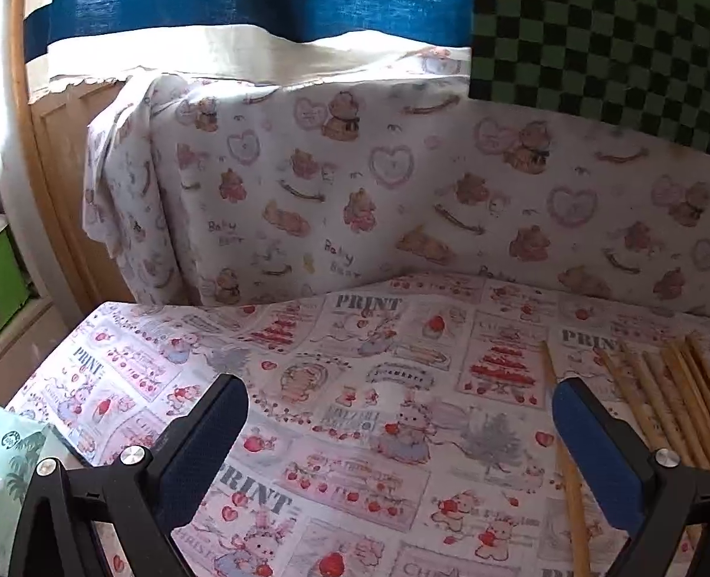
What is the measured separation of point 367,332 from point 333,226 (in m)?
0.091

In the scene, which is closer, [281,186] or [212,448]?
[212,448]

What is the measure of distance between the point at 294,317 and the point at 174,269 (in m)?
0.193

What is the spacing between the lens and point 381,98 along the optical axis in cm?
22.0

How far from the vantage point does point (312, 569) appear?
0.400ft

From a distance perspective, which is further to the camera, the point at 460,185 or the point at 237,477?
the point at 460,185

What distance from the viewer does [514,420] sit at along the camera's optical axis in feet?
0.570

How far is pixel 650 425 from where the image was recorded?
0.150 m

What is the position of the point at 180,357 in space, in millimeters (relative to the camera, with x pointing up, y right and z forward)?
(-50, -127, 238)

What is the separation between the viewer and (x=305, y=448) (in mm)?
180

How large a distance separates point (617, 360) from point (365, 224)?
210mm

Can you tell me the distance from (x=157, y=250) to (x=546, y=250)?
0.383 metres

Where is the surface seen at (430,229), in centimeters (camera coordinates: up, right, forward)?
(4.4, 5.6, 26.4)

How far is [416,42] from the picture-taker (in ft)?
0.782

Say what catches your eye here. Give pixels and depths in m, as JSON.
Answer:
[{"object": "chopsticks", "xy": [671, 399], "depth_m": 0.159}, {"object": "green checkered box", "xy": [606, 16], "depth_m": 0.114}]

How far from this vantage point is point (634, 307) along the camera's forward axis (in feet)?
0.749

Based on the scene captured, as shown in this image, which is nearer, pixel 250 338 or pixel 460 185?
pixel 460 185

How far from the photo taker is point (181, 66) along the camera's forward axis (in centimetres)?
23.7
